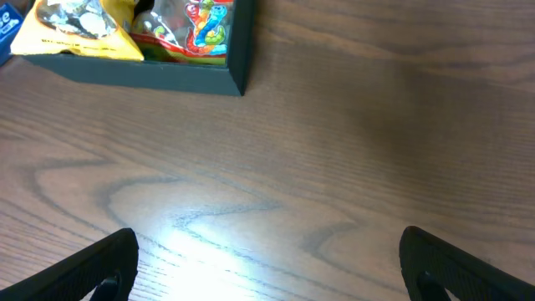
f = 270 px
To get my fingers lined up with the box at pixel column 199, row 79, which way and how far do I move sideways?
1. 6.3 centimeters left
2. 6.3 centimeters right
1

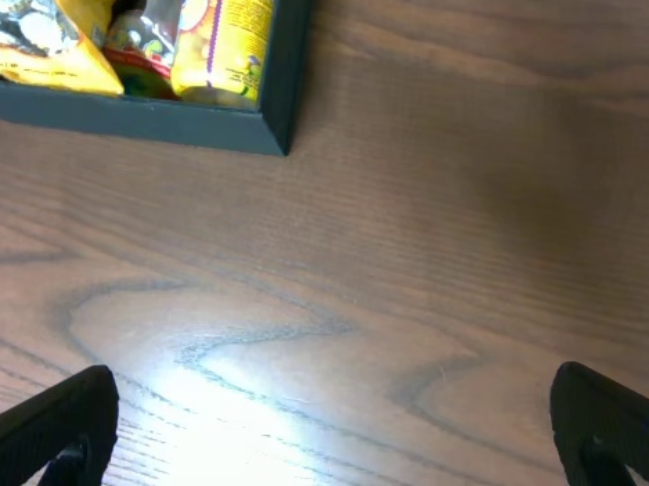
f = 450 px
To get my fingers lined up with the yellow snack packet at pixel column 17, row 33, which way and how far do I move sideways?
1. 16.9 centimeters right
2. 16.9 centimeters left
2

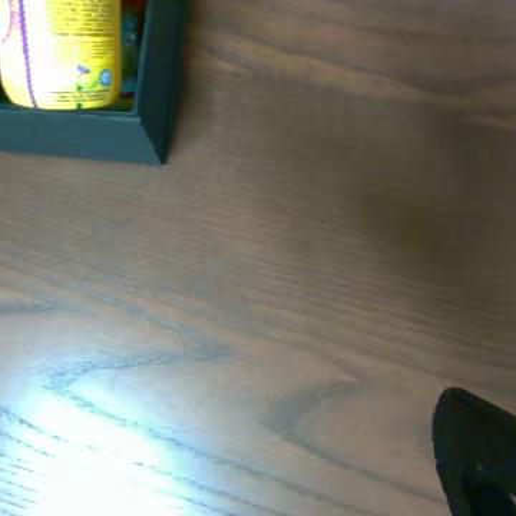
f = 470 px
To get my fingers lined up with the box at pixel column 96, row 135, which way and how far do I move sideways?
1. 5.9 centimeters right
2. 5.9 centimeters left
2

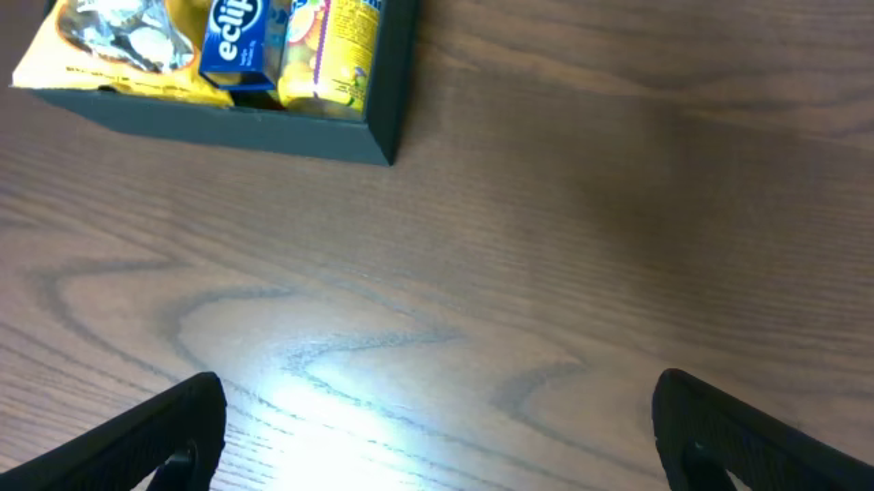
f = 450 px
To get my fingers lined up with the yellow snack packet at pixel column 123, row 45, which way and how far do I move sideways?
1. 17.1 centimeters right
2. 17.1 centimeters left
2

